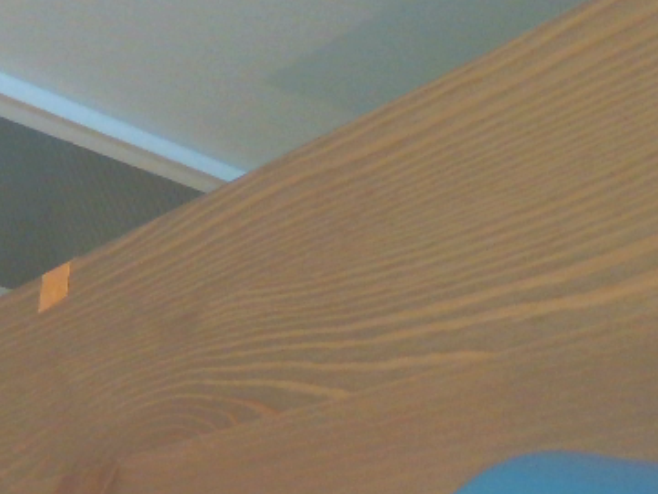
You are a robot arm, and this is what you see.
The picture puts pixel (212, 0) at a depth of 31.3 inches.
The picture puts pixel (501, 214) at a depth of 11.2 inches.
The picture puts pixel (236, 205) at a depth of 14.7 inches.
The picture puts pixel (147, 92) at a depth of 36.0 inches.
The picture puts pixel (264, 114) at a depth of 37.0 inches.
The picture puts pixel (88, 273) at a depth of 17.1 inches.
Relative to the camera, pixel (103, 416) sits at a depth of 15.8 inches.
